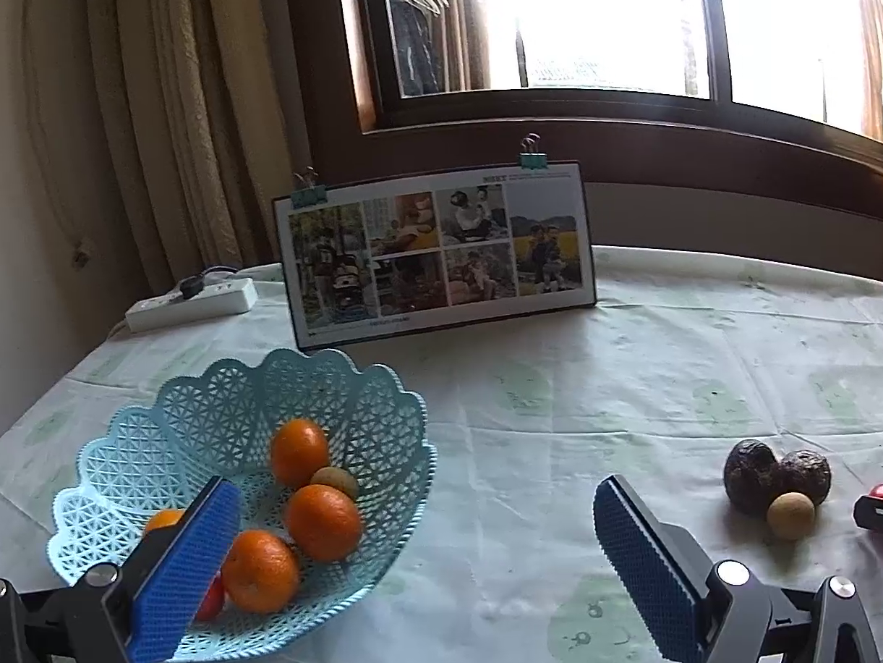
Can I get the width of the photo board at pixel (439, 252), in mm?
139mm
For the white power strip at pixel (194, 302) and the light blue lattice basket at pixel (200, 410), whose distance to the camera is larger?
The white power strip
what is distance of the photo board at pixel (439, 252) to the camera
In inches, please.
15.6in
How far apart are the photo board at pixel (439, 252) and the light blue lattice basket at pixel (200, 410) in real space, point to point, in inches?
9.6in
